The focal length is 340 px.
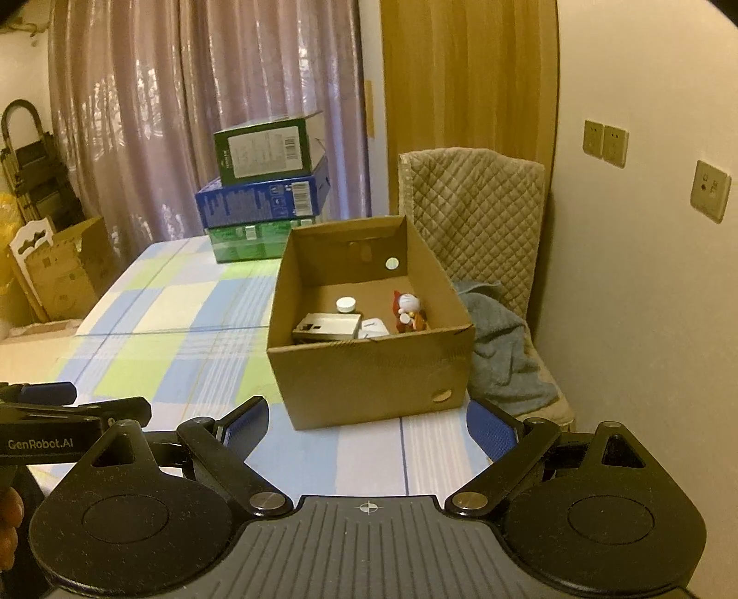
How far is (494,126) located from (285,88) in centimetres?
108.0

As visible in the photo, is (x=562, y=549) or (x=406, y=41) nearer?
(x=562, y=549)

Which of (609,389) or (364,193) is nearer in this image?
(609,389)

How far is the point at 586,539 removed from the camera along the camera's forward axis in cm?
4.0

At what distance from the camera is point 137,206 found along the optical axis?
62.51 inches

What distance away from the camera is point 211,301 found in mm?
648

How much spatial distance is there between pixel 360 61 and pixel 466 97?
2.732 ft

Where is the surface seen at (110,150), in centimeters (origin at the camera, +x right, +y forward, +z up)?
(-144.8, 135.7, 94.5)

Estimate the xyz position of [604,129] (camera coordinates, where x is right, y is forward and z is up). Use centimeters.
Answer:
(56.2, 58.5, 45.2)

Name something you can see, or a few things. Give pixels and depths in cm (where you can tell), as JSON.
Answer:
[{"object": "round white cap", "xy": [346, 304], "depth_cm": 54.9}, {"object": "red-and-white figurine", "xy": [407, 310], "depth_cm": 52.4}, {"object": "white adapter", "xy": [375, 328]}, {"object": "quilted chair", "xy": [475, 208], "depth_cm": 86.1}, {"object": "grey cloth", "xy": [503, 350], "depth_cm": 83.8}]

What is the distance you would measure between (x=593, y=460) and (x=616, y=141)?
83.9 cm

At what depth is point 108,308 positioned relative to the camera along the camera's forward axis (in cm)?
66.0

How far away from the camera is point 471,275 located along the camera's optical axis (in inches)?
37.66

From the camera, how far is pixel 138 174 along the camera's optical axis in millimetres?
1478

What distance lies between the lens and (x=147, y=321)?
60.6cm

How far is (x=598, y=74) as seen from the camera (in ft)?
1.738

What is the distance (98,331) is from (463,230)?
94.2 cm

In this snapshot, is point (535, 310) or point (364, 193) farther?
point (364, 193)
